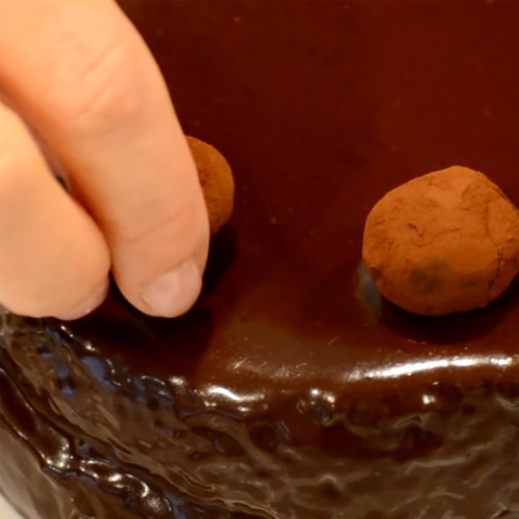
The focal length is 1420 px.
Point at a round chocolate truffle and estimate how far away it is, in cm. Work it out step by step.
Location: (214, 182)
Edges: (202, 141), (224, 222)
Span in pixels = sqrt((224 - 202)^2 + (222 - 141)^2) = 84 px
True span: about 1.6 cm
Depth = focal length * true span / span in pixels = 1420 * 1.6 / 84 = 27.0 cm
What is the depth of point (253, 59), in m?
0.312
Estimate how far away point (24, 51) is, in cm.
22.6
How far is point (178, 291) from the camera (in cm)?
25.6
